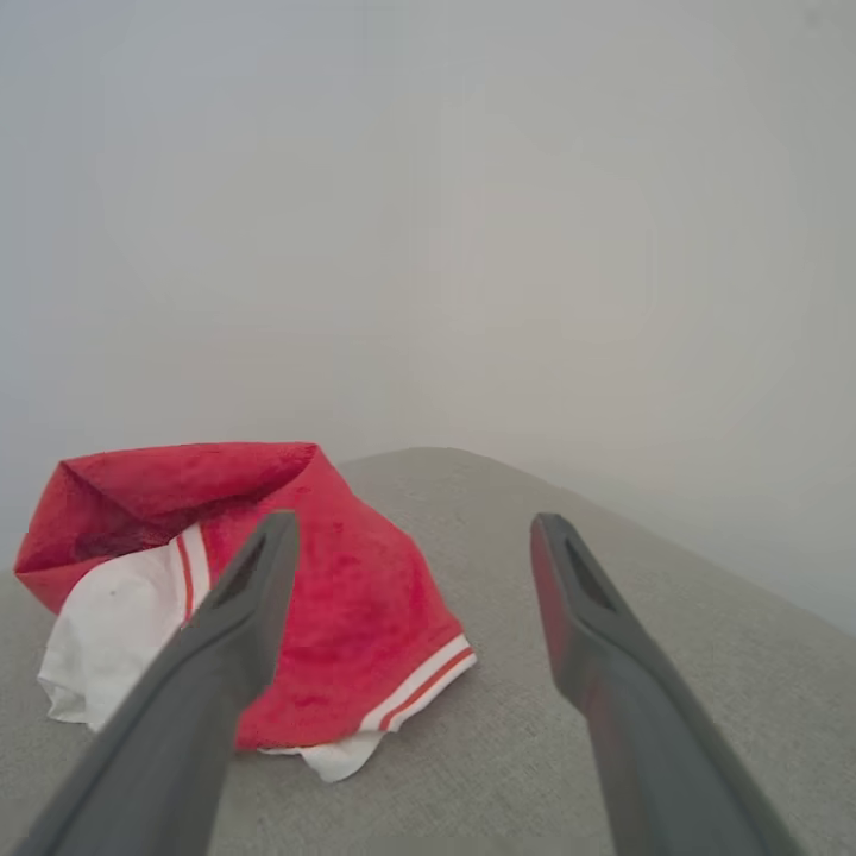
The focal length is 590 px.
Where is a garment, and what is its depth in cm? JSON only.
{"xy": [148, 515], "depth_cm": 32.6}
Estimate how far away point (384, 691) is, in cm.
25.6
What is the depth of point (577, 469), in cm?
60.5
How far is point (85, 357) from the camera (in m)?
0.766
